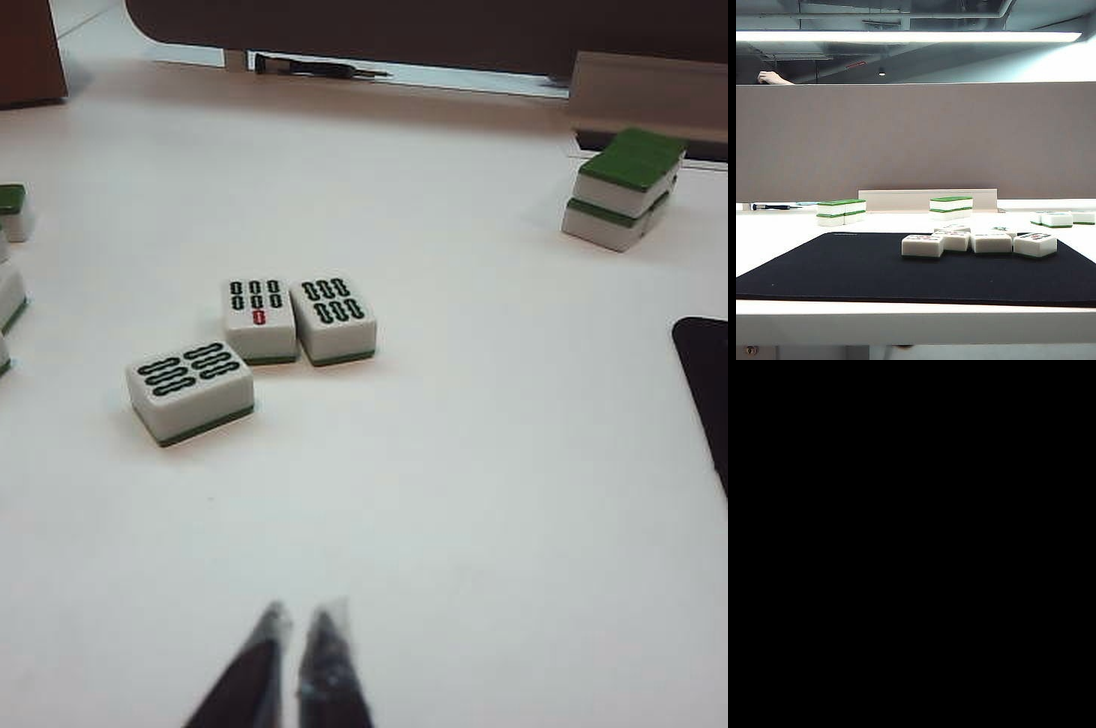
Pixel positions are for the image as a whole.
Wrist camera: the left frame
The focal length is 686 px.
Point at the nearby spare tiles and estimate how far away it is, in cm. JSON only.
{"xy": [252, 341], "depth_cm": 31.9}
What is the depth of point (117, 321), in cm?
35.1
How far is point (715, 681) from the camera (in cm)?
21.7
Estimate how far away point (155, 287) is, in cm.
37.9
